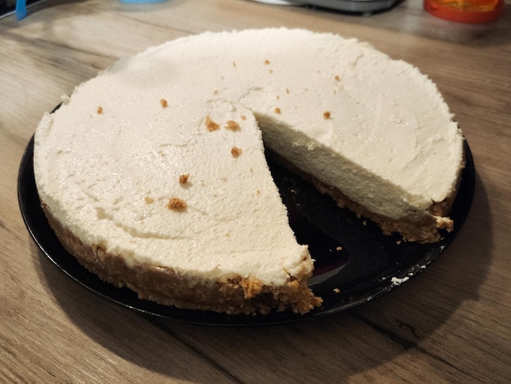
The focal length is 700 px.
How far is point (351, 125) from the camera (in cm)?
46.4
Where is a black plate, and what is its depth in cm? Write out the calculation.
Location: (312, 222)
Edges: (41, 248), (455, 235)
Size in pixels = √((455 - 41)² + (248 - 235)²) = 414 px
Real size ≈ 24.5 cm
Distance = focal length · real size / size in pixels = 700 · 24.5 / 414 = 41.4 cm
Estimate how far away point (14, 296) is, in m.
0.410
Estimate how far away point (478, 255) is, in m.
0.426
